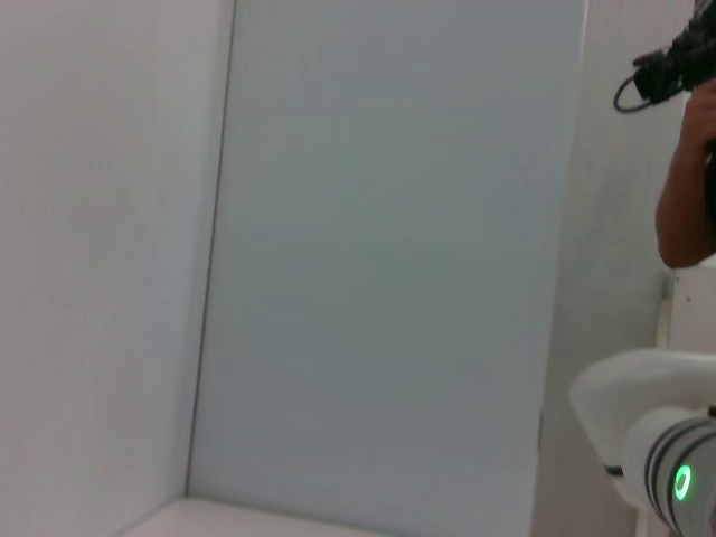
* **depth of point (x=563, y=172):** 26.8 inches.
* **depth of point (x=31, y=173):** 18.7 inches.
* **depth of point (x=250, y=270):** 29.8 inches.
* **depth of point (x=226, y=265):** 29.9 inches.
* **depth of point (x=424, y=432):** 28.4 inches.
* **depth of point (x=505, y=102):** 27.1 inches.
* **point (x=525, y=169) distance to camera:** 27.0 inches.
* **point (x=226, y=265) to point (x=31, y=173) straight line:** 11.9 inches.
